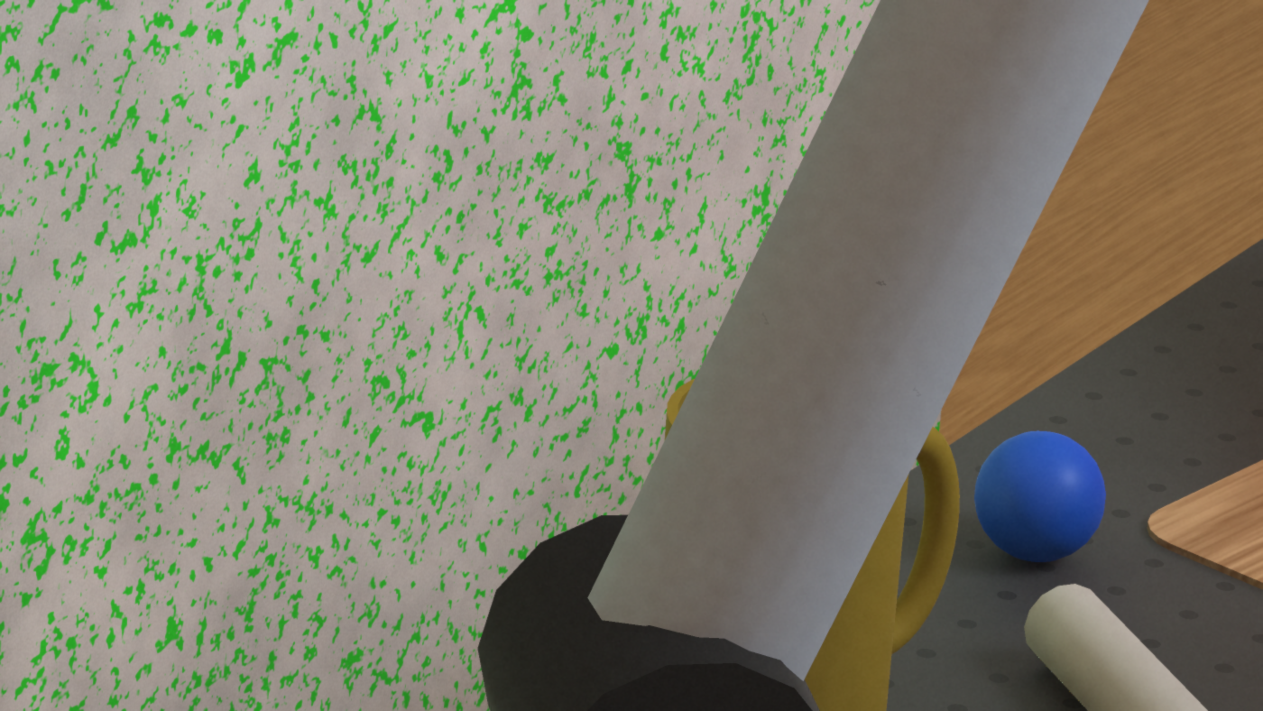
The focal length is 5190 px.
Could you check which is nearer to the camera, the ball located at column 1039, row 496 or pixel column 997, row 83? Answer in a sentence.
I'd say pixel column 997, row 83.
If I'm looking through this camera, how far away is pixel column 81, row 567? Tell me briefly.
About 1.60 metres from the camera.
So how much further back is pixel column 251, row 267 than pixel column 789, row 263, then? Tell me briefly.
About 0.53 metres.
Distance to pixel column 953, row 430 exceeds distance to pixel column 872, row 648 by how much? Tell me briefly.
Around 2.14 metres deeper.
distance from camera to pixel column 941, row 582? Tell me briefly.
Roughly 1.48 metres from the viewpoint.
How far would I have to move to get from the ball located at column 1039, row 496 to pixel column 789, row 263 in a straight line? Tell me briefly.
Close to 0.47 metres.
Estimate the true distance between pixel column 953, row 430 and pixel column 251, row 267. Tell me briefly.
Somewhere around 1.96 metres.
